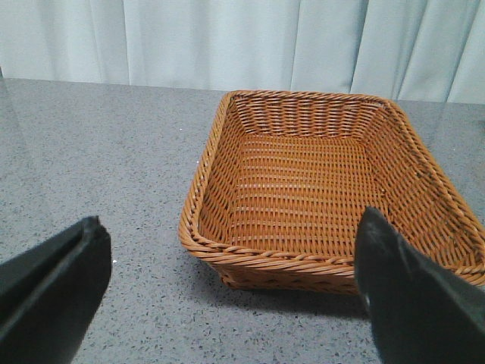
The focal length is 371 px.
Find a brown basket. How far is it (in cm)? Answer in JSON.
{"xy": [318, 189], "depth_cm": 44.0}
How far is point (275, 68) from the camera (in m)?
0.704
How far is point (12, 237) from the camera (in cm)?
36.8
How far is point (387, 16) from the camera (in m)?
0.637
